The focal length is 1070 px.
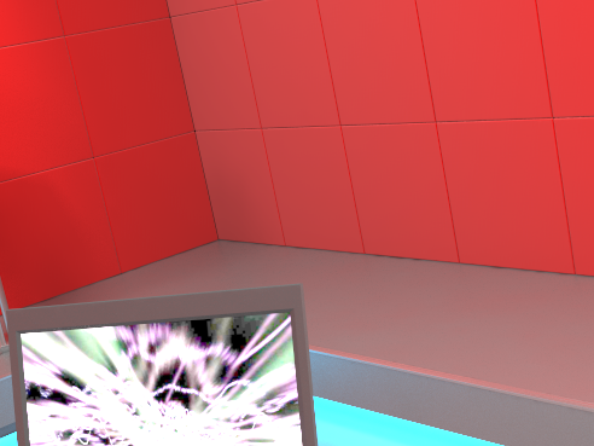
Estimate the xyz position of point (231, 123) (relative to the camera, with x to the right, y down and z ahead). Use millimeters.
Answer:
(-273, -416, 4539)

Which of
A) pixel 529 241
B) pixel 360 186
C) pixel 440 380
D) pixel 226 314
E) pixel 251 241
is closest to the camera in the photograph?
pixel 226 314

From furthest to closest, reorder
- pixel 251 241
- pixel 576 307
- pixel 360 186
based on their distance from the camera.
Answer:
1. pixel 251 241
2. pixel 360 186
3. pixel 576 307

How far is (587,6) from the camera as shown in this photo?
2.98 meters

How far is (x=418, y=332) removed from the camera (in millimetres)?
3062

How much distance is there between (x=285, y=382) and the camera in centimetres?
103

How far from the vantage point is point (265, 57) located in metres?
4.23

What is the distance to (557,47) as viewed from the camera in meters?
3.11

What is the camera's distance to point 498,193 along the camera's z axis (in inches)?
136

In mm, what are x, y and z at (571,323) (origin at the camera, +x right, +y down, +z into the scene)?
(750, 274, 2877)

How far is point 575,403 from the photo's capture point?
93.0 inches

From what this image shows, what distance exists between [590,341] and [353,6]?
158 cm

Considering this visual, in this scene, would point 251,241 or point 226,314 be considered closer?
point 226,314

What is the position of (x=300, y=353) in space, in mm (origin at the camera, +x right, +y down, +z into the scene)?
(3, 124, 1021)

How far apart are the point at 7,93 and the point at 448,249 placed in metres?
1.83

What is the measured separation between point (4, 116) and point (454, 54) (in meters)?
1.83

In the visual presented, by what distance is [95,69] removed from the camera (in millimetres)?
4472

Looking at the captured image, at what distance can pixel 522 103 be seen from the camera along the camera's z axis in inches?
129

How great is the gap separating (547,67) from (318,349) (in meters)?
1.08

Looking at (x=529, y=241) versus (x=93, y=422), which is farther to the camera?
(x=529, y=241)

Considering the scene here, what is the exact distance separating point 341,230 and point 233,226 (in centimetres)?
74

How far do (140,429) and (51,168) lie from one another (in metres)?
3.41

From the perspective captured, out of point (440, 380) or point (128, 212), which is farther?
point (128, 212)
